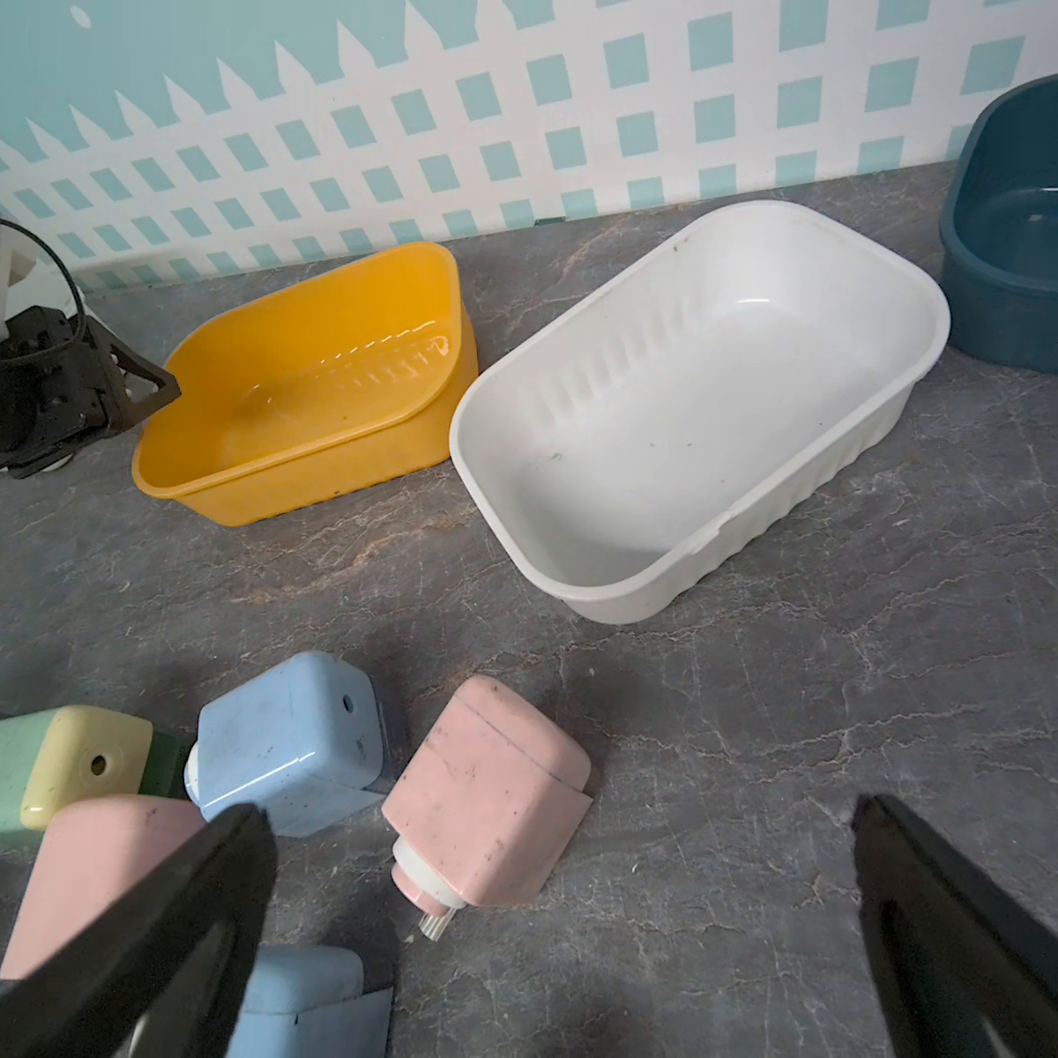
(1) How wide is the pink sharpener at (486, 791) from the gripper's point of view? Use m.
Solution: 0.077
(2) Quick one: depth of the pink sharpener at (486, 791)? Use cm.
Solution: 22.1
